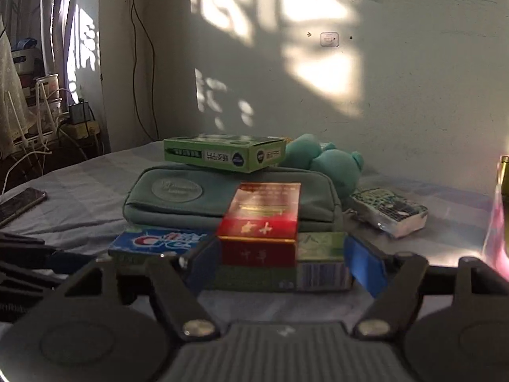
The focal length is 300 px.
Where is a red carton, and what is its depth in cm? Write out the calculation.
Position in the image: (258, 228)
Opposite edges: (221, 222), (297, 226)
Size in the image = sqrt((297 - 221)^2 + (226 - 222)^2) = 76 px
Physical size ≈ 5.7 cm
Distance = focal length * physical size / size in the image = 300 * 5.7 / 76 = 22.5 cm
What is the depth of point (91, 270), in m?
0.072
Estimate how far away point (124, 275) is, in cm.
7.7
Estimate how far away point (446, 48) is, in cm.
36.8
